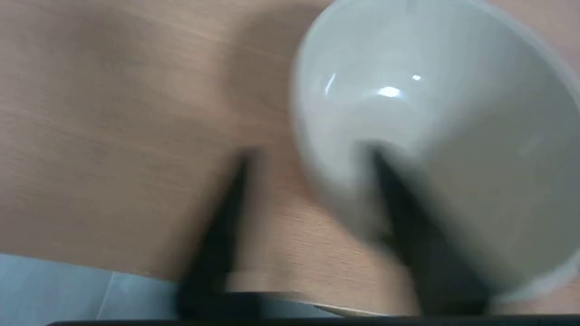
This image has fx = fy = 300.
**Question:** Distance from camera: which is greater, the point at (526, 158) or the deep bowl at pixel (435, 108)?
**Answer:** deep bowl at pixel (435, 108)

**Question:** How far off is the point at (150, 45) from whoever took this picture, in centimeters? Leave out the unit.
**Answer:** 17.5

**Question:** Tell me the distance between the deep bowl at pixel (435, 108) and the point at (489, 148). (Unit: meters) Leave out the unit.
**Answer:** 0.039

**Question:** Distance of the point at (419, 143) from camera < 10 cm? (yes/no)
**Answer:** no

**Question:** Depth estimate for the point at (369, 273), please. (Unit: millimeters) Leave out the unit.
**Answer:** 168

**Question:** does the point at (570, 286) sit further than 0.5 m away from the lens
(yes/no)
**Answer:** no

